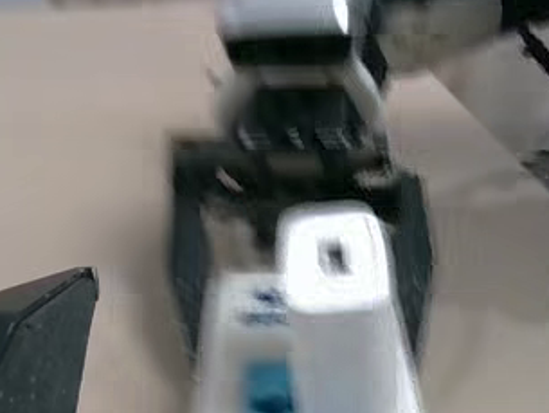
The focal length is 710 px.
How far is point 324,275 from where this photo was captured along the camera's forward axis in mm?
168

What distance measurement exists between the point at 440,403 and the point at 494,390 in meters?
0.02

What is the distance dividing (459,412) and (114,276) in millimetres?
150

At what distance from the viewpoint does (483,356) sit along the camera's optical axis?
0.25 meters

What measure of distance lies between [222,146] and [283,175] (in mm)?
24

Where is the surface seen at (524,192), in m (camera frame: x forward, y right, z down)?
(0.347, 0.121, -0.007)

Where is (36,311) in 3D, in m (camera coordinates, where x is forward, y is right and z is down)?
(0.081, -0.027, 0.012)

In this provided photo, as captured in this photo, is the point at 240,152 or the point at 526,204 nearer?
the point at 240,152

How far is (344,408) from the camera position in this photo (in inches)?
6.52

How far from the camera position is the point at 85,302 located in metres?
0.10

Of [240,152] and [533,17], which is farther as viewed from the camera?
[533,17]

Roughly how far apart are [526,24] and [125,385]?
0.776 ft

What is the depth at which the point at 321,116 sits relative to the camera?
0.813 ft

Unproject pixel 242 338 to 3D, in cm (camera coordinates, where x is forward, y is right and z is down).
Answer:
(20.8, -1.0, 3.9)

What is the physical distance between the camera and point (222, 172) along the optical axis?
0.824ft

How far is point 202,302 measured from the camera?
231 millimetres

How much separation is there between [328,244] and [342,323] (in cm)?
2.4

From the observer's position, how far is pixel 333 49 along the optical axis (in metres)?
0.22

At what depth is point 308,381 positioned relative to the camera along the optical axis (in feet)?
0.54

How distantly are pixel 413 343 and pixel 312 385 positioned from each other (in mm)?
58
